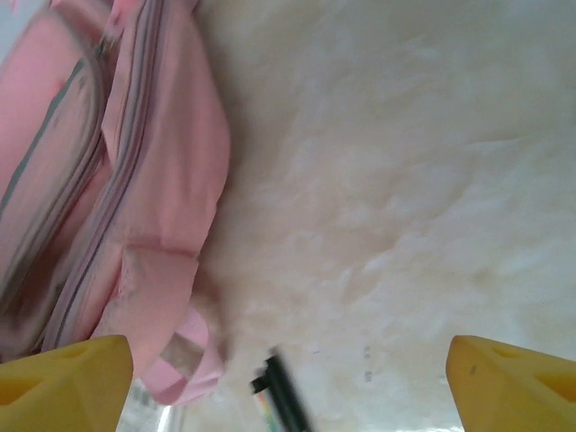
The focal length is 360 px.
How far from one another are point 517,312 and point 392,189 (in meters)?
0.086

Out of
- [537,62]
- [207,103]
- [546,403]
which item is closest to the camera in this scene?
[546,403]

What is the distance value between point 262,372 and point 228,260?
7.8 centimetres

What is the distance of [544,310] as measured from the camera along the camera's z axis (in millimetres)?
166

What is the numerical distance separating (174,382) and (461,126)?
224 millimetres

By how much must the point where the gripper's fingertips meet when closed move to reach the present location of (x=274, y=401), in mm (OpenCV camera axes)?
(-9, 80, 130)

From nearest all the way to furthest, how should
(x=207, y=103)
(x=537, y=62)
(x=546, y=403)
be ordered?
1. (x=546, y=403)
2. (x=537, y=62)
3. (x=207, y=103)

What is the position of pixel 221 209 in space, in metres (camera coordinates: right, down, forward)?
(-0.047, -0.007, 0.249)

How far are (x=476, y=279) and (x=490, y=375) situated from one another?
115mm

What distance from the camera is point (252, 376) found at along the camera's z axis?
23.8 cm

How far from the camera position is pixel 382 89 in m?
0.199

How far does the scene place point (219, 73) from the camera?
0.250 metres

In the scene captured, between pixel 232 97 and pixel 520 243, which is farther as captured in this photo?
pixel 232 97

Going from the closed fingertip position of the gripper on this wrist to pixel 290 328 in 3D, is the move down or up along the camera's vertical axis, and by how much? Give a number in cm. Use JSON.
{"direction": "down", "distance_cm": 3.4}

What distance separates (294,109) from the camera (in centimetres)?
22.4

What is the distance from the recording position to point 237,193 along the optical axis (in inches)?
9.57

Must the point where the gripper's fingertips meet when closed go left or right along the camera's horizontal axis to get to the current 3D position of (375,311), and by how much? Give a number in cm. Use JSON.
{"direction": "right", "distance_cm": 4.9}

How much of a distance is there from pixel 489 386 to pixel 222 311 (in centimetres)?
19.7

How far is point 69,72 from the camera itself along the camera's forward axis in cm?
23.3

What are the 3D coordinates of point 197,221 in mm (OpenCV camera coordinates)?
(-54, 1, 210)

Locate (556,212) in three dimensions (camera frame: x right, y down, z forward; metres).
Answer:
(0.126, -0.003, 0.164)

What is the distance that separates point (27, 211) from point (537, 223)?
0.307m

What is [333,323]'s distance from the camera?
21.3cm

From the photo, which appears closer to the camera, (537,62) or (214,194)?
(537,62)

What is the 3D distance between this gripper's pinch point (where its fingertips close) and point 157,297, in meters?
0.115

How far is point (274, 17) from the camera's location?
0.753ft

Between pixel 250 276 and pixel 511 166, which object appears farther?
pixel 250 276
